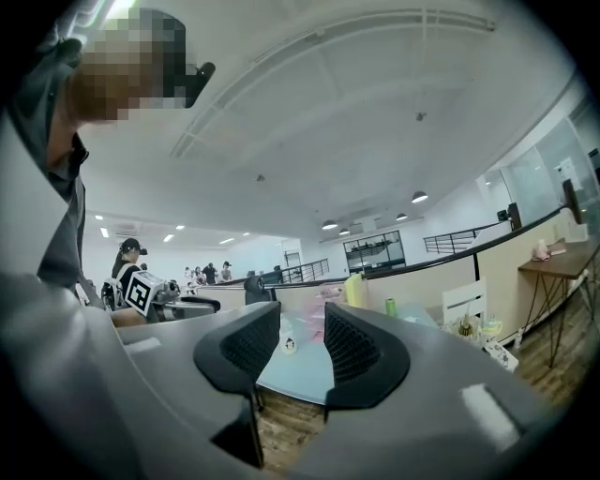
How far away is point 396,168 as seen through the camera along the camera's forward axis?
3.793 metres

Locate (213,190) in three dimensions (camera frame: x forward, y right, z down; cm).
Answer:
(279.0, -197.5, -95.5)

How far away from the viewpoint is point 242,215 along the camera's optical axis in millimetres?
3487

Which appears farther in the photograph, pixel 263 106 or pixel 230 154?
pixel 230 154

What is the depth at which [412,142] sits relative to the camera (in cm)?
273.2

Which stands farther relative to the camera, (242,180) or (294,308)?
(242,180)

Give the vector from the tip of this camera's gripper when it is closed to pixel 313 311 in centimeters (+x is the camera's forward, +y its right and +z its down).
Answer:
(68.9, 8.0, 42.5)

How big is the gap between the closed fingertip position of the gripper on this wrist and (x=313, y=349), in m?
0.783

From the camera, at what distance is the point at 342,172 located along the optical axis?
3844mm

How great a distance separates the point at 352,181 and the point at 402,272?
4099mm

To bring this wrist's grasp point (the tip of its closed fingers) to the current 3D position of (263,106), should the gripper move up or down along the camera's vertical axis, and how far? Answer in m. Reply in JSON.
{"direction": "up", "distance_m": 2.101}

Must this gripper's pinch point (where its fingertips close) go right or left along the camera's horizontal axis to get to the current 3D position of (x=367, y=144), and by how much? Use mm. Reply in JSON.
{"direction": "right", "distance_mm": 1581}

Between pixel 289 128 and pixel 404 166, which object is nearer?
pixel 289 128

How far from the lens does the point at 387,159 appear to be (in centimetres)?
343.1

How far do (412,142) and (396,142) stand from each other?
535 mm

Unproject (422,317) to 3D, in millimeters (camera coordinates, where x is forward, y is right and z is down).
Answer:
(621, 727, 506)

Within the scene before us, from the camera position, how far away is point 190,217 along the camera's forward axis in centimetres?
239.7

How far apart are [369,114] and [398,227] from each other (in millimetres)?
6108

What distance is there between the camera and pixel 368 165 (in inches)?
143.86

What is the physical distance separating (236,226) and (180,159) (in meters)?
1.950

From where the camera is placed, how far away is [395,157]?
3354 mm

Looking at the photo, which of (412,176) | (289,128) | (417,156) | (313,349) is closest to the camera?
(313,349)

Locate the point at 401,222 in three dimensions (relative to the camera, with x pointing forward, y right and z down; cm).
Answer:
(645.8, 521.3, -56.3)

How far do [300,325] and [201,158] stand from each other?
3348 mm

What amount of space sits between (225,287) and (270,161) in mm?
2754

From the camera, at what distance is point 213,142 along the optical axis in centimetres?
210.9

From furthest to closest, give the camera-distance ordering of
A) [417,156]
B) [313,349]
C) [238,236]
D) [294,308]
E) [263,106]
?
[238,236] > [417,156] > [263,106] > [294,308] > [313,349]
